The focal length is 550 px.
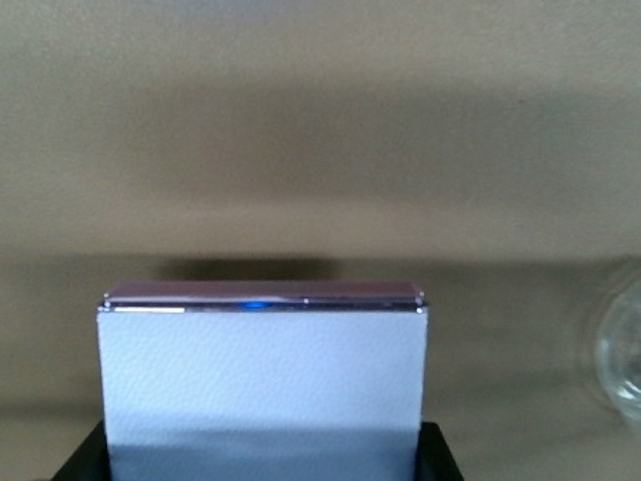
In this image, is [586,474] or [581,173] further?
[586,474]

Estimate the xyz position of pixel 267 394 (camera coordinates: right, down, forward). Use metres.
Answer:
(-0.012, 0.035, 0.124)

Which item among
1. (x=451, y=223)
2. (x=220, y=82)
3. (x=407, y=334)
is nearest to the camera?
(x=407, y=334)

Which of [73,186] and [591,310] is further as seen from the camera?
[591,310]

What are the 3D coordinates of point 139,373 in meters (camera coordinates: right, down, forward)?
(-0.040, 0.030, 0.122)

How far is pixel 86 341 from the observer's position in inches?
6.43

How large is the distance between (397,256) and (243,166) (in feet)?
0.173

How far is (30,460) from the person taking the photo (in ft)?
0.571

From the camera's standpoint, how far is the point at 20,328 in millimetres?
160

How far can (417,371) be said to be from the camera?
0.126m

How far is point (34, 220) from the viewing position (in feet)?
0.492

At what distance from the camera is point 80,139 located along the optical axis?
0.144 meters

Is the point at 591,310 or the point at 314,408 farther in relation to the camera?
the point at 591,310

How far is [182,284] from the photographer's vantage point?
0.130 meters

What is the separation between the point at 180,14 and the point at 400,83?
0.060 m

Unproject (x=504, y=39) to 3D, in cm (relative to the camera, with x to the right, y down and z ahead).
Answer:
(4.9, -5.4, 14.9)

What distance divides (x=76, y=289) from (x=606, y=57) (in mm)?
163

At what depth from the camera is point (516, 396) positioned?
18.8 centimetres

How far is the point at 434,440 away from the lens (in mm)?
137

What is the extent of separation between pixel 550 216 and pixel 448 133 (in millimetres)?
42

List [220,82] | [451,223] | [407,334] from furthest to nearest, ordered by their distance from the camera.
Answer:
[451,223], [220,82], [407,334]

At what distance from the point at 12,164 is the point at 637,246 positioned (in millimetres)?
185

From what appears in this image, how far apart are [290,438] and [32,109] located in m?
0.105
